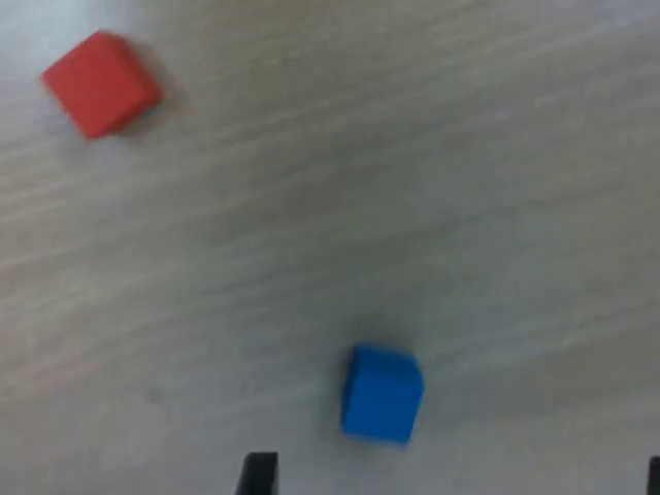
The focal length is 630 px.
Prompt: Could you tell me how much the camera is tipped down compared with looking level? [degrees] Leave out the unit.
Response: 76

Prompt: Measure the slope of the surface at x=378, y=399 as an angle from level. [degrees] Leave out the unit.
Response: 2

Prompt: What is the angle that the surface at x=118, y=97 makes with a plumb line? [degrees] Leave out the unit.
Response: 86

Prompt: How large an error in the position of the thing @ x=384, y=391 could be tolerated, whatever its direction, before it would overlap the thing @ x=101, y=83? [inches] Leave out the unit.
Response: 4.6

